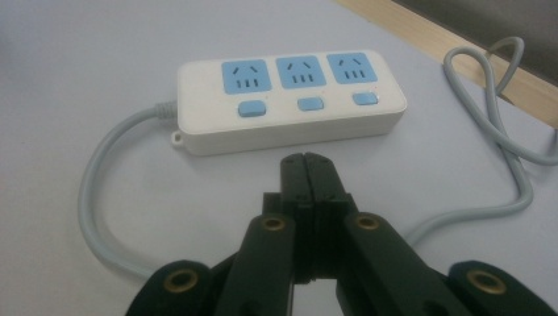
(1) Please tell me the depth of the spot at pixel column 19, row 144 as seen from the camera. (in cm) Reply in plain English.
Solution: Depth: 20.5 centimetres.
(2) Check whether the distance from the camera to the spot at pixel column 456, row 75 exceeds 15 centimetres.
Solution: Yes
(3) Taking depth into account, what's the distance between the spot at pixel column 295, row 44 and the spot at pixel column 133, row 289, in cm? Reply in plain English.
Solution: Just about 24.5 centimetres.
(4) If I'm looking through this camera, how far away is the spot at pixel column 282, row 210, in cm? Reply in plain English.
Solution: It's about 8.5 centimetres away.
